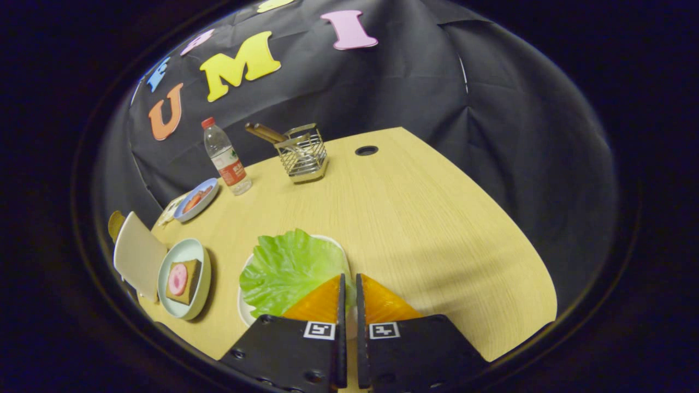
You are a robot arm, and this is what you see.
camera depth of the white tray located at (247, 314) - 12.8 centimetres
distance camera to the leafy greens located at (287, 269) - 16.1 centimetres
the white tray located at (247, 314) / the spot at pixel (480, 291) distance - 25.4 centimetres
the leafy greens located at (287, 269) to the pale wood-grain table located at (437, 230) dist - 17.8 centimetres
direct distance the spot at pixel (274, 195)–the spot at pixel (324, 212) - 14.4 centimetres
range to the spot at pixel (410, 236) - 19.5 centimetres
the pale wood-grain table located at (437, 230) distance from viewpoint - 19.2 centimetres
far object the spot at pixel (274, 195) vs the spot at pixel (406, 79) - the spot at pixel (406, 79)
